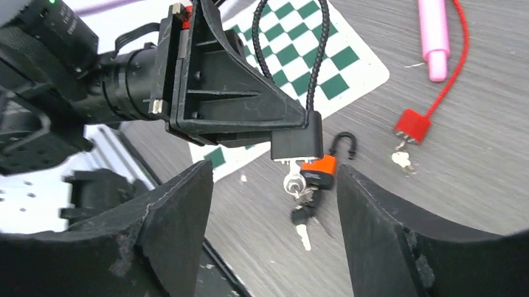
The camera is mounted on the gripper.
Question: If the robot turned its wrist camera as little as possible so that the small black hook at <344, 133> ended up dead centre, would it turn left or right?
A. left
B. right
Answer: B. right

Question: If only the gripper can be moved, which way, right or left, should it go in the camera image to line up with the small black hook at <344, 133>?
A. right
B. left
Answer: A. right

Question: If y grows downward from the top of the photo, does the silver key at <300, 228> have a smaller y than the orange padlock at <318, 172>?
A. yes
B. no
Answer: B. no

